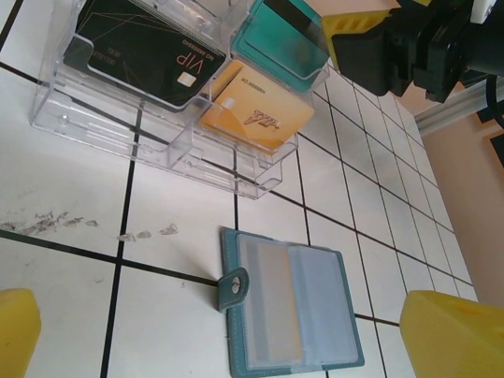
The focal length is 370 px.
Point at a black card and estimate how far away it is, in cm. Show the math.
Pixel: (143, 50)
Edges: (79, 18), (203, 86)
Apparent size = √((203 - 79)² + (86 - 18)²) = 141 px
True size ≈ 8.6 cm
Depth = focal length · true size / apparent size = 370 · 8.6 / 141 = 22.6 cm
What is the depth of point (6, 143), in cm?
20.3
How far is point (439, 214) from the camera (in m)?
0.70
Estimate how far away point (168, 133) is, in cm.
29.2
